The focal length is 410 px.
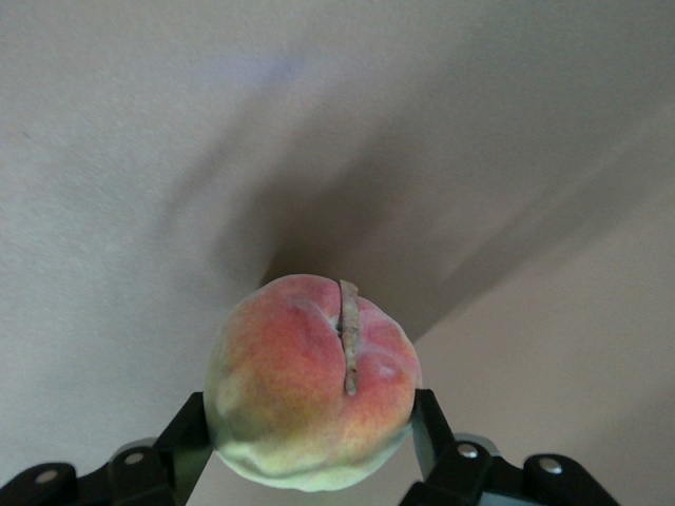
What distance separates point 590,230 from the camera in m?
0.17

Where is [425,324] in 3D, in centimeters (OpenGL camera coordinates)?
(4.0, -3.3, -19.3)

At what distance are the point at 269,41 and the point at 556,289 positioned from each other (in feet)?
0.53

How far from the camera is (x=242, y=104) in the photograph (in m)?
0.14

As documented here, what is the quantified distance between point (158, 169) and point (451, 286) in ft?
0.43

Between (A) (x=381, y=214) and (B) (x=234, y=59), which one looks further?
(A) (x=381, y=214)

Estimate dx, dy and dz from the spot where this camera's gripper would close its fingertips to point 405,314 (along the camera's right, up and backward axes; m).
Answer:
(0.041, 0.032, -0.023)

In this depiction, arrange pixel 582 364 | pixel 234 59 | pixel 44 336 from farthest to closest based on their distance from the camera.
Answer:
1. pixel 582 364
2. pixel 44 336
3. pixel 234 59

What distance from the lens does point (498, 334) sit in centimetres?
19.9

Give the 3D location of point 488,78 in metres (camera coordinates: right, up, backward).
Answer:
(0.052, 0.062, -0.143)

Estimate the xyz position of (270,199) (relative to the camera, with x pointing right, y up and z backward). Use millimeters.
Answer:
(-27, 21, -156)

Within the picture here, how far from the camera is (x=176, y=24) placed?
0.13m

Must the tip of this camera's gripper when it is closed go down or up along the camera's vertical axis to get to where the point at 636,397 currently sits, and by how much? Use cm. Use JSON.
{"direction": "down", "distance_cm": 2.2}

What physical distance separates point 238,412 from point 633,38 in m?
0.18

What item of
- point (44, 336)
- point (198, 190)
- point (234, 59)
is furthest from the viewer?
point (44, 336)

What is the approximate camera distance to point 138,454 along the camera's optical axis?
0.357 feet

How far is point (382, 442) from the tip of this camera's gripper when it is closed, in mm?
42

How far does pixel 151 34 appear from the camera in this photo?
129mm

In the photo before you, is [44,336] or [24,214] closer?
[24,214]

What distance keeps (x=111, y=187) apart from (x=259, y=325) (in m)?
0.08

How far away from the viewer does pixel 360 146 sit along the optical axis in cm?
15.1

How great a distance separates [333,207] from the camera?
0.16 metres

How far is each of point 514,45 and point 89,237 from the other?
172mm

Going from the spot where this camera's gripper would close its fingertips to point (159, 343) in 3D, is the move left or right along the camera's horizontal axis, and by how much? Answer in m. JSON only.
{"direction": "left", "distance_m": 0.072}

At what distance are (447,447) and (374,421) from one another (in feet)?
0.08

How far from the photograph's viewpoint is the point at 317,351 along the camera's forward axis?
127 mm
